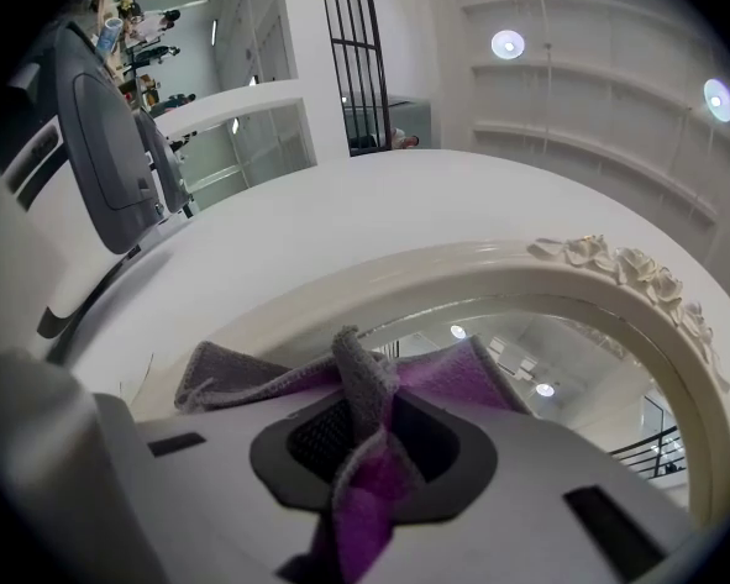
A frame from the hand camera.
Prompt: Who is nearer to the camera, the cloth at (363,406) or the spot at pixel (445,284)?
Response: The cloth at (363,406).

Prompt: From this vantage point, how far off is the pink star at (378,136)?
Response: Not found.

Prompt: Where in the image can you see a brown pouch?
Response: Not in frame.

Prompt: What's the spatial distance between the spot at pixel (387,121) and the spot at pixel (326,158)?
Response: Approx. 1272 millimeters.

